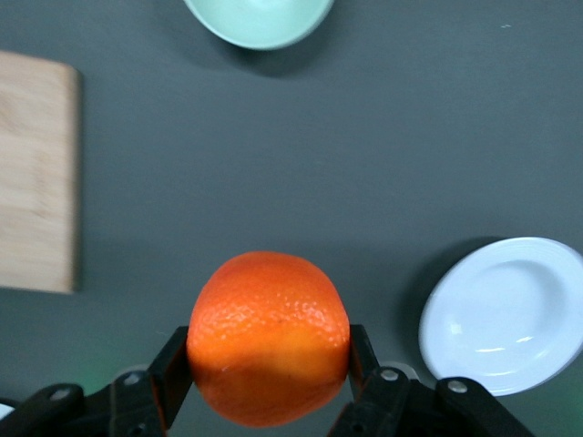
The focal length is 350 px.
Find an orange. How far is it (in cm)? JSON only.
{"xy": [268, 340], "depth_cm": 13.0}
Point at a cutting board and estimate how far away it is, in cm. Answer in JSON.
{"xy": [39, 88], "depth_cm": 33.3}
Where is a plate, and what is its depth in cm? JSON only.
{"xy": [501, 325], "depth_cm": 45.4}
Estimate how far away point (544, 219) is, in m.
0.432
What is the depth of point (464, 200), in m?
0.416
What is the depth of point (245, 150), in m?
0.378
